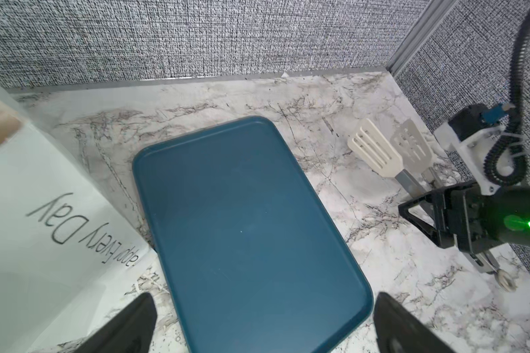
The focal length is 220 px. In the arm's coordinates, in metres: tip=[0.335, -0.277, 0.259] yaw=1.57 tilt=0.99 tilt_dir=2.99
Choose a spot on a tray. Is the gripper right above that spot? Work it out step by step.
Tray: pixel (245, 231)
Going straight down, the gripper lands at: (220, 309)
Offset right in the picture ≈ 0.032 m
Offset up in the picture ≈ 0.101 m
Picture right, in the arm's axes = (cos(yaw), sin(yaw)) = (cos(1.57), sin(1.57)) = (0.001, 1.000)
Picture up, in the arm's axes = (-sin(yaw), cos(yaw)) = (-1.000, 0.001)
Move = offset right × picture right + offset up × picture up = 0.032 × (0.001, 1.000) + 0.101 × (-1.000, 0.001) = (-0.101, 0.032) m
New position = tip + move = (0.335, -0.277) + (-0.101, 0.032) = (0.234, -0.245) m
Distance to move = √((-0.101)² + 0.032²) = 0.106 m
Lined up (within 0.02 m)? 0.106 ≥ 0.02, so no
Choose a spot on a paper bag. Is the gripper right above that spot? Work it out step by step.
Paper bag: pixel (1, 221)
Going straight down, the gripper lands at: (220, 309)
Offset right in the picture ≈ -0.116 m
Offset up in the picture ≈ 0.033 m
Picture right, in the arm's axes = (cos(yaw), sin(yaw)) = (cos(1.57), sin(1.57)) = (0.001, 1.000)
Picture up, in the arm's axes = (-sin(yaw), cos(yaw)) = (-1.000, 0.001)
Move = offset right × picture right + offset up × picture up = -0.116 × (0.001, 1.000) + 0.033 × (-1.000, 0.001) = (-0.033, -0.116) m
New position = tip + move = (0.335, -0.277) + (-0.033, -0.116) = (0.302, -0.393) m
Distance to move = √((-0.033)² + (-0.116)²) = 0.121 m
Lined up (within 0.02 m)? 0.121 ≥ 0.02, so no
